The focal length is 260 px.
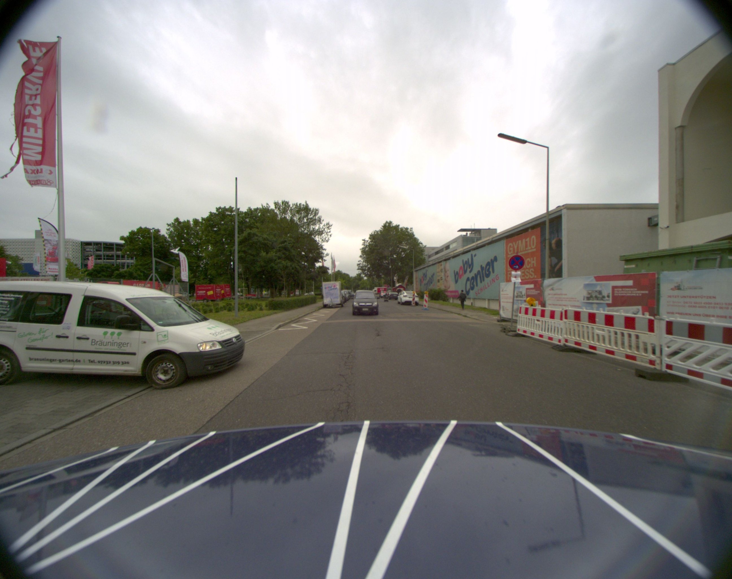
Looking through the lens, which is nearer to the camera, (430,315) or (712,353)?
(712,353)

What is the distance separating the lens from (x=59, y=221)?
1028 centimetres

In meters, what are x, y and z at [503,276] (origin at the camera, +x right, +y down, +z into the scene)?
(13.70, -1.60, 25.79)

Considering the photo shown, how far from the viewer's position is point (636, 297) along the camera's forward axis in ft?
21.9

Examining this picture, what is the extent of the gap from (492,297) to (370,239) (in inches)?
2098

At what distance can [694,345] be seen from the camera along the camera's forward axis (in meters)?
4.05

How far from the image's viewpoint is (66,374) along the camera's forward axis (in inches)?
170

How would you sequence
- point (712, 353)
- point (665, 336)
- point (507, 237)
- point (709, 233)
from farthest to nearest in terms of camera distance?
point (507, 237), point (709, 233), point (665, 336), point (712, 353)

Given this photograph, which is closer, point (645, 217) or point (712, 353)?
point (712, 353)

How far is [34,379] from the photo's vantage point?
4.29 m

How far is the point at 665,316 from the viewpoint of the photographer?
19.8 ft

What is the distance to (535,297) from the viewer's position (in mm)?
10152

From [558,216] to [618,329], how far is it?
656 inches

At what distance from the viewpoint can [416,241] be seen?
73952 mm

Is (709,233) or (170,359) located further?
(709,233)

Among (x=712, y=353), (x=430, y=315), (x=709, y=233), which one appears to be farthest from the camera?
(x=430, y=315)

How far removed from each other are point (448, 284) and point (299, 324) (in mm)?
32956

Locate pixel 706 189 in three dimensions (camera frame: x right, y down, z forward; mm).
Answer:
(15394, -4644, 11659)

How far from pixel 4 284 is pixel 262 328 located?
17.2 m

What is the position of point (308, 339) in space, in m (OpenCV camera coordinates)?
(-2.13, 1.70, 9.30)

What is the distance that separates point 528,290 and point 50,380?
1360 cm

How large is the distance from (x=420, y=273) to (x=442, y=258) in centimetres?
1788

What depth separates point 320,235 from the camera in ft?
155
